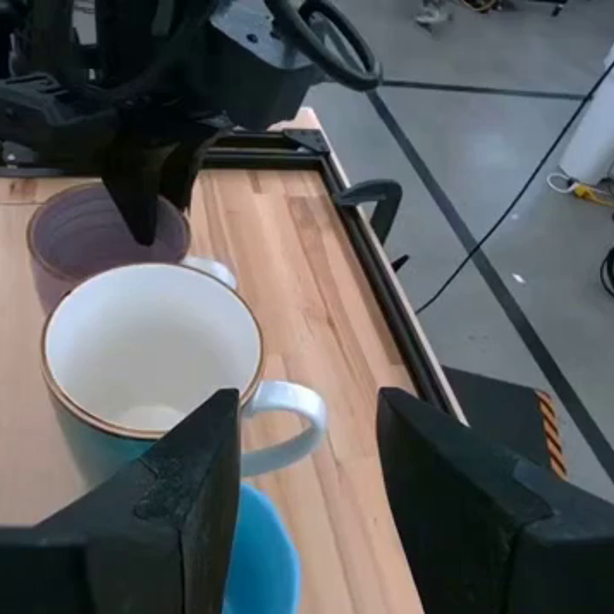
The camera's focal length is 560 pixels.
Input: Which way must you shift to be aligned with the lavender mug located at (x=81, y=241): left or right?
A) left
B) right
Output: A
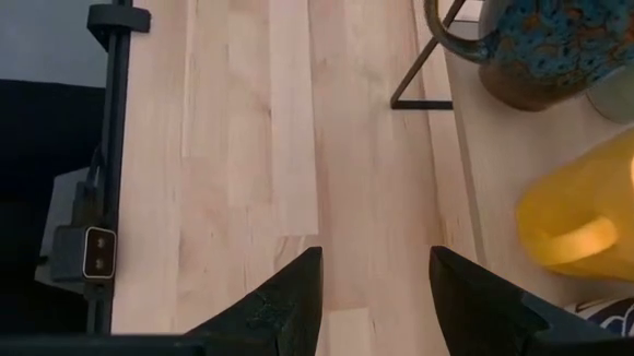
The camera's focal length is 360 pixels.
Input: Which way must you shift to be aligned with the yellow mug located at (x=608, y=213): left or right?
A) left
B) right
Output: B
